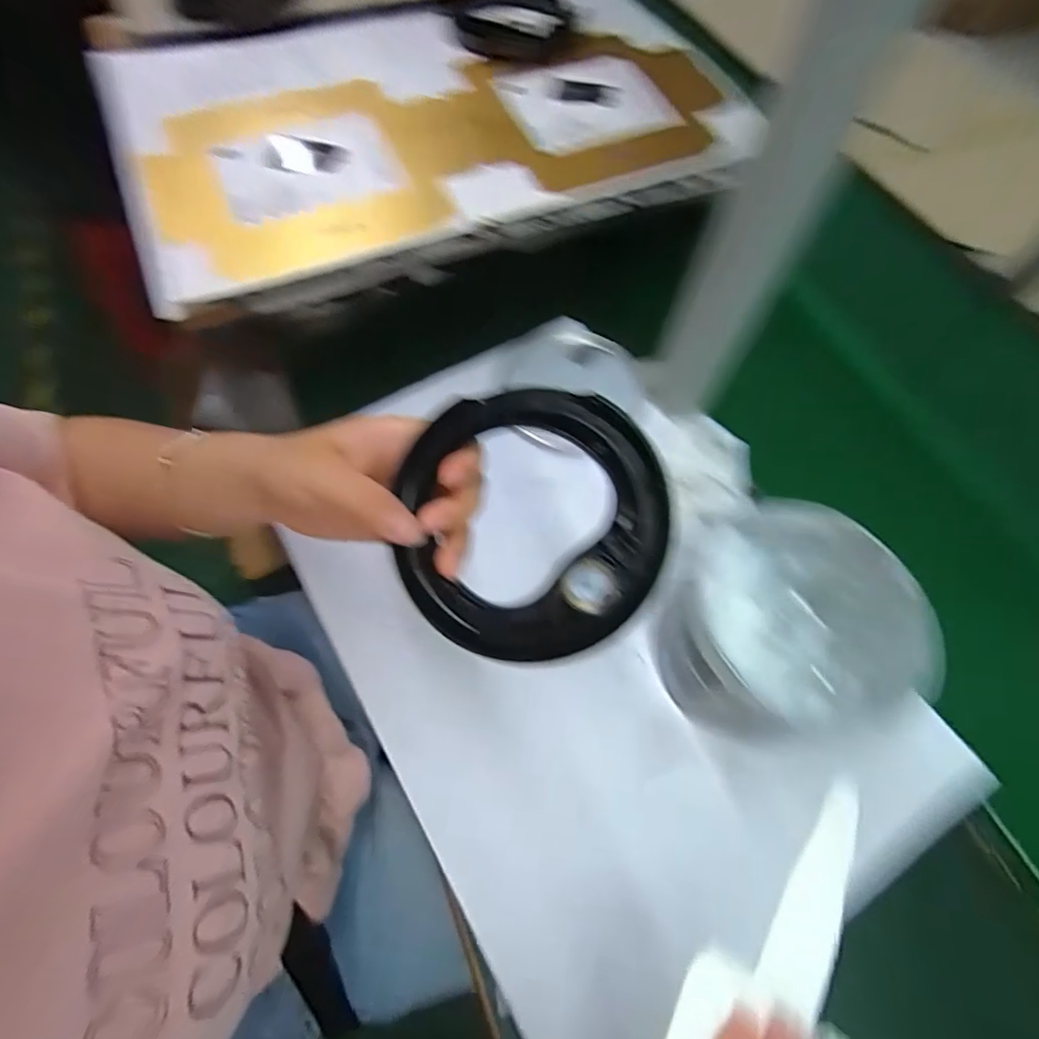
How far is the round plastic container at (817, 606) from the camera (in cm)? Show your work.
Endpoints: (654, 634), (943, 634)
Physical size ≈ 18.5 cm
Size in the image = 943 - 654 = 289 px
Focal length ≈ 540 px
Distance = focal length * physical size / size in the image = 540 * 18.5 / 289 = 34.6 cm
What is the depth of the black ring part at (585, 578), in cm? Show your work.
Endpoints: (392, 547), (669, 545)
Physical size ≈ 13.3 cm
Size in the image = sqrt((669 - 392)^2 + (547 - 545)^2) = 277 px
Distance = focal length * physical size / size in the image = 540 * 13.3 / 277 = 25.9 cm
